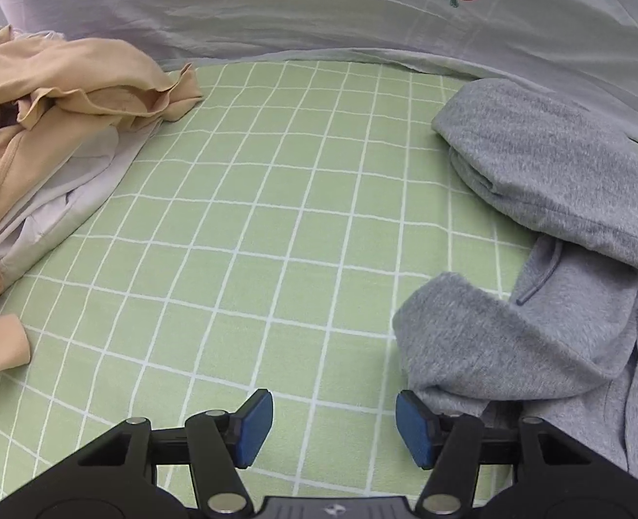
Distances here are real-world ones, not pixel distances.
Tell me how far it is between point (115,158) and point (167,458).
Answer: 0.346 meters
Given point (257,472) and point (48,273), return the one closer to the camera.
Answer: point (257,472)
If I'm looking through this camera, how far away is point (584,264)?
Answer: 0.224 meters
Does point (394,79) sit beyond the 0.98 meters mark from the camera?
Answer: no
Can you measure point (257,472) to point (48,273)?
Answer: 0.257 meters
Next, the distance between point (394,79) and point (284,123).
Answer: 0.160 meters
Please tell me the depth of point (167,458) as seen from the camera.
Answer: 0.081 meters
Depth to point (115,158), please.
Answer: 0.331 meters
